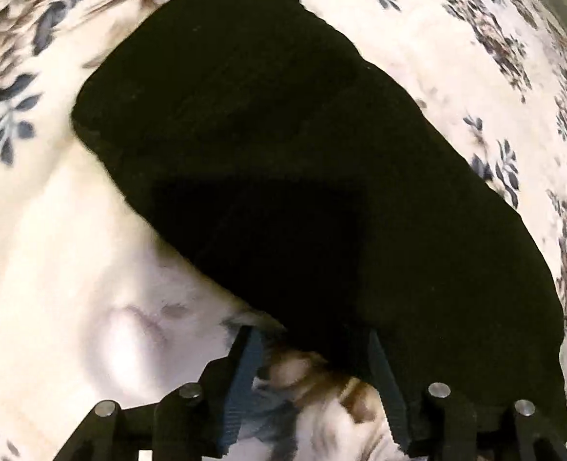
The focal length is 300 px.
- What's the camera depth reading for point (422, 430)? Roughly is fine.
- Around 2 inches.
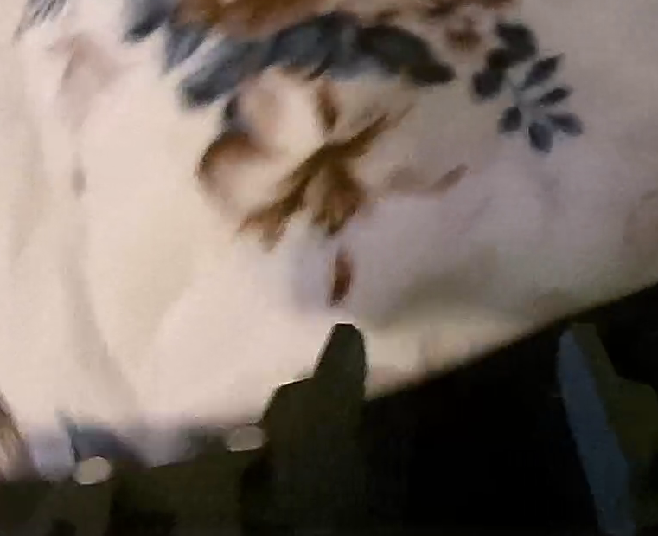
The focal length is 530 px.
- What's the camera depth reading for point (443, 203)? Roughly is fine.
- Around 6 inches.
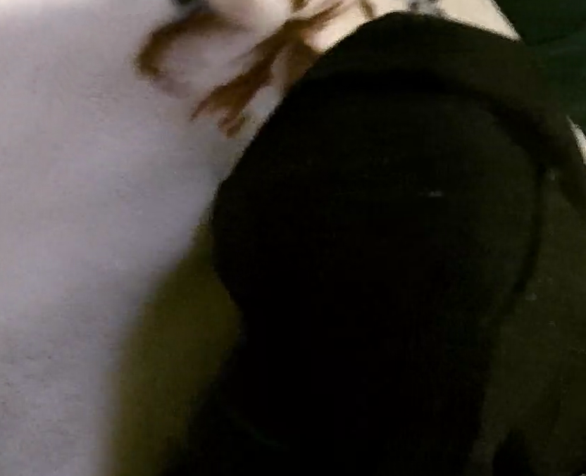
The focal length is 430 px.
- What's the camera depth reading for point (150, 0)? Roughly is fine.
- Around 3 inches.
